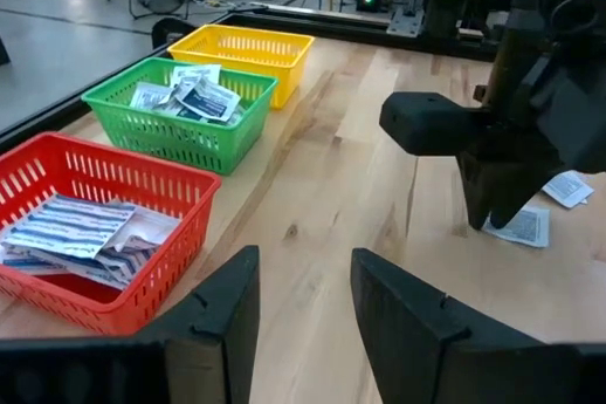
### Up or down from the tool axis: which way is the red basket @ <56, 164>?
down

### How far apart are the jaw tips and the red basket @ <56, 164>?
25.8cm

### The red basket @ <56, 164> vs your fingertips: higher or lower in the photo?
higher

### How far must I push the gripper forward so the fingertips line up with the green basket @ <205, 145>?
22.0cm

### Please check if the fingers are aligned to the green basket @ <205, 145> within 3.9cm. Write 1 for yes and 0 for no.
0

